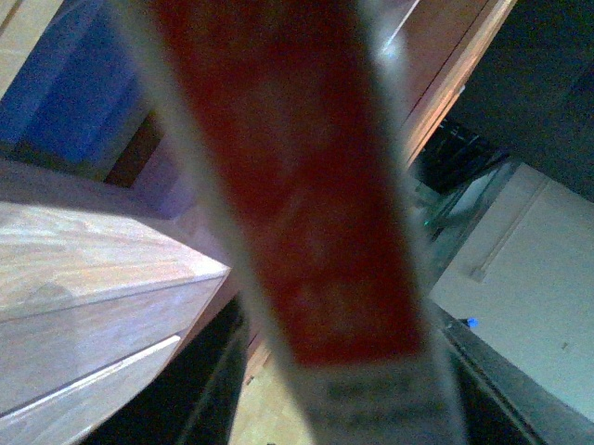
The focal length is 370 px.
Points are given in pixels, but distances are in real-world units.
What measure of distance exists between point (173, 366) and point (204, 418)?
0.011m

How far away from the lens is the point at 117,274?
448 millimetres

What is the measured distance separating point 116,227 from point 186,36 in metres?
0.585

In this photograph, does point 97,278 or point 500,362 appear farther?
point 97,278

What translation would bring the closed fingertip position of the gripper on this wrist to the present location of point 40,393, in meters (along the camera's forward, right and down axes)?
(0.313, -0.299, 0.166)

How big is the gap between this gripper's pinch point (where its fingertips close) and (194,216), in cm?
70.5

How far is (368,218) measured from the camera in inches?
2.57

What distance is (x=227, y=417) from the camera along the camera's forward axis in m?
0.084

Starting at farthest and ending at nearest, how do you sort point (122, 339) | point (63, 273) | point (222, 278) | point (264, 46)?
1. point (222, 278)
2. point (122, 339)
3. point (63, 273)
4. point (264, 46)

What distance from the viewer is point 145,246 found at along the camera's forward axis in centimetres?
58.6

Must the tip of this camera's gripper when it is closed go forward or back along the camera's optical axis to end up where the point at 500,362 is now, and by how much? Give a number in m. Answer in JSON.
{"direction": "back", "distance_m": 0.031}

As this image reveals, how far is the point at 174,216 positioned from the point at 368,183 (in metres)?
0.762

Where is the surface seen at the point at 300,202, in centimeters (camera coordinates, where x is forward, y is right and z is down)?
(6.5, 0.1, -0.4)

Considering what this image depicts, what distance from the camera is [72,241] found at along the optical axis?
0.458 m

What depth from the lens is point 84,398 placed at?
0.515 meters

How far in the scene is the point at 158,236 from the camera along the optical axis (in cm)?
65.6

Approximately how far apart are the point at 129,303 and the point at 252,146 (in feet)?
1.520

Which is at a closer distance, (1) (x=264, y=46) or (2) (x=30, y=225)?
(1) (x=264, y=46)

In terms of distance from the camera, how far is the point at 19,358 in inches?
13.72

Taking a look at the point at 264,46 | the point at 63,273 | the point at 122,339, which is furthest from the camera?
the point at 122,339

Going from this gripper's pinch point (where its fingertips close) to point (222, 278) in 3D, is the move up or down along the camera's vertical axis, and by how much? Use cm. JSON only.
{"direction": "down", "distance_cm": 7.6}

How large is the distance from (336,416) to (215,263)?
0.665 metres

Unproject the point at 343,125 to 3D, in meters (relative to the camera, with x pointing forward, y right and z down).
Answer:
(0.061, 0.008, -0.017)

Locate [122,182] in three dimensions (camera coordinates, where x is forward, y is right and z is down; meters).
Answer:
(0.791, -0.372, -0.098)

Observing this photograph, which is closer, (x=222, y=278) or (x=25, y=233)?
(x=25, y=233)

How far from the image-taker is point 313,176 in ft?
0.208
